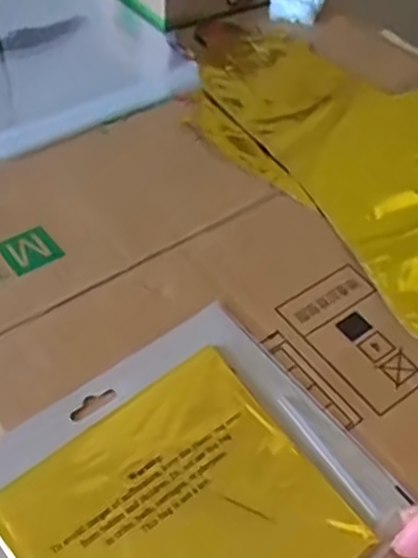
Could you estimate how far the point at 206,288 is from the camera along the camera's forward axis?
419mm

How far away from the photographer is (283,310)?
418 millimetres

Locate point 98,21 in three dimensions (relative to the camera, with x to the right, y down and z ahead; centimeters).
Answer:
(-11.6, -26.9, 72.2)

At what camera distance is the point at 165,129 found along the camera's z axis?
0.528 metres

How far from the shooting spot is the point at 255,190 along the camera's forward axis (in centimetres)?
47.9

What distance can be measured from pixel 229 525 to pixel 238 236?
19.4 centimetres

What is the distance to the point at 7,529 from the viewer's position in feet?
1.025

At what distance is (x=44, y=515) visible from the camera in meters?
0.317

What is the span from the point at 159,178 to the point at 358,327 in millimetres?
174

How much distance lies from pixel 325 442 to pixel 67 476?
135 mm

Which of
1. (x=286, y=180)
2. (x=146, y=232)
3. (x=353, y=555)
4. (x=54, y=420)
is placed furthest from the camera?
(x=286, y=180)

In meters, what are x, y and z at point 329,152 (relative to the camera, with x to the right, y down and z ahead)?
(0.098, -0.102, 0.556)

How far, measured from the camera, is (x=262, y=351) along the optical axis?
39.4 centimetres

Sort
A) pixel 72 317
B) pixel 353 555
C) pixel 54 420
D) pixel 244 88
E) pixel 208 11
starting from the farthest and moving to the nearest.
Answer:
pixel 208 11, pixel 244 88, pixel 72 317, pixel 54 420, pixel 353 555

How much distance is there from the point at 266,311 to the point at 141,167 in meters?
0.147

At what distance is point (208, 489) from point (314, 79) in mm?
392

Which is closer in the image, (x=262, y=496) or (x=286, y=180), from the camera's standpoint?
(x=262, y=496)

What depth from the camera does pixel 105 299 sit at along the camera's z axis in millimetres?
411

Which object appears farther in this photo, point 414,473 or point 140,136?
point 140,136

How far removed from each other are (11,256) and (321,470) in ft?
0.757

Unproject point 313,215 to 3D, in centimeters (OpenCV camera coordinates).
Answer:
(7.2, -4.4, 47.2)

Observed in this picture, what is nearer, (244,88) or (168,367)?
(168,367)

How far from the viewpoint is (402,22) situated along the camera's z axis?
1165 millimetres
